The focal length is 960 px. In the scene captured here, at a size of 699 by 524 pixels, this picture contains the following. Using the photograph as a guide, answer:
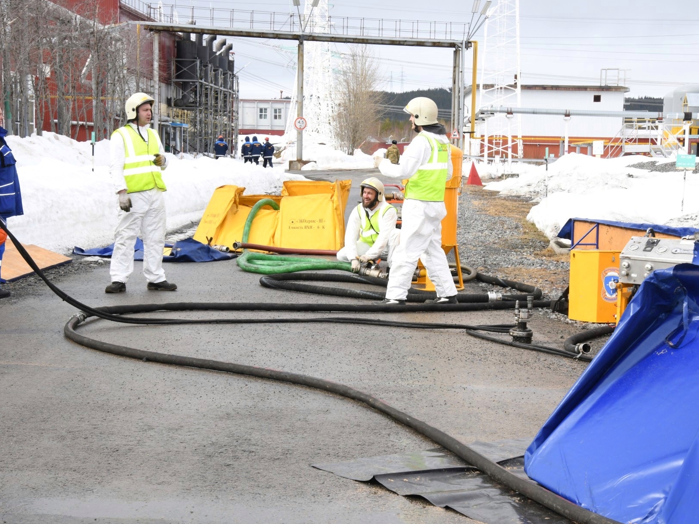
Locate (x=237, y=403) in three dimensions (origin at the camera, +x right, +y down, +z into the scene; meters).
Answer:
(-0.71, 0.90, 6.11)

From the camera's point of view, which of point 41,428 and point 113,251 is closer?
point 41,428

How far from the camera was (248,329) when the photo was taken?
885cm

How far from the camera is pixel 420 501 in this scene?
4.36m

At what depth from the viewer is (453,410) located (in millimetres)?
6012

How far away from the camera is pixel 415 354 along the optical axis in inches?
310

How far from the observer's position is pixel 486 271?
13.1 metres

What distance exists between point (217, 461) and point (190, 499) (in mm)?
585

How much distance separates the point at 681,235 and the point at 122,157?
5.99 meters

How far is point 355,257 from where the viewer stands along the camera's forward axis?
12.2 m

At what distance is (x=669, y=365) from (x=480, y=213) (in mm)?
20995

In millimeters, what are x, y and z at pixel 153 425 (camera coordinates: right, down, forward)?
(-1126, 941, 5555)

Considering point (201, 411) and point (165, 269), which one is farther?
point (165, 269)

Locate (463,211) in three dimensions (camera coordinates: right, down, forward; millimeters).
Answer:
(3076, -1374, 26067)

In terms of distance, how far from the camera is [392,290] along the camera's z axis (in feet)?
33.4

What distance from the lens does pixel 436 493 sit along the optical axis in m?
4.39

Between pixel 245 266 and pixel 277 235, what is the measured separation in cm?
245

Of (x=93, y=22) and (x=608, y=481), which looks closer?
(x=608, y=481)

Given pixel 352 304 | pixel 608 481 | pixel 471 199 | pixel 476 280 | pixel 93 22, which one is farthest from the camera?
pixel 93 22

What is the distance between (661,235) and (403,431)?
437cm

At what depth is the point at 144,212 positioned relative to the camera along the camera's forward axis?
432 inches

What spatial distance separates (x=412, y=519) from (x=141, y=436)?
186 cm

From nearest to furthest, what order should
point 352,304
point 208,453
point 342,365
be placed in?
point 208,453
point 342,365
point 352,304
